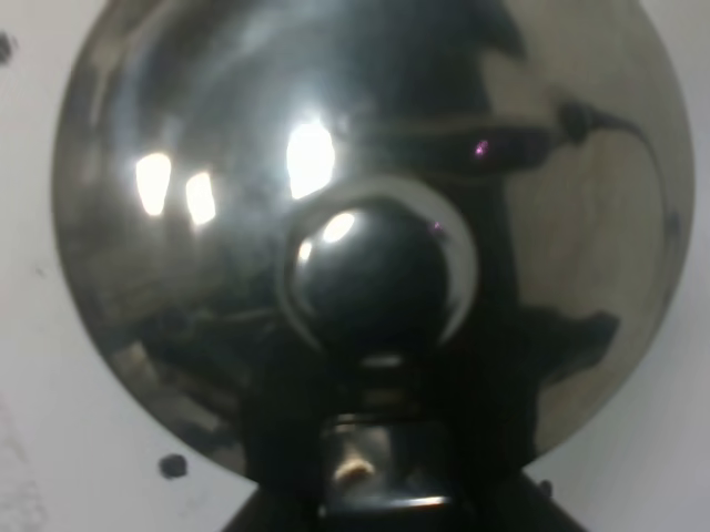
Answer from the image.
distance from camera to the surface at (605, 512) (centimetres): 33
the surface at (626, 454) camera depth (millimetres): 327
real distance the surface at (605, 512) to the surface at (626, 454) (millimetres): 30
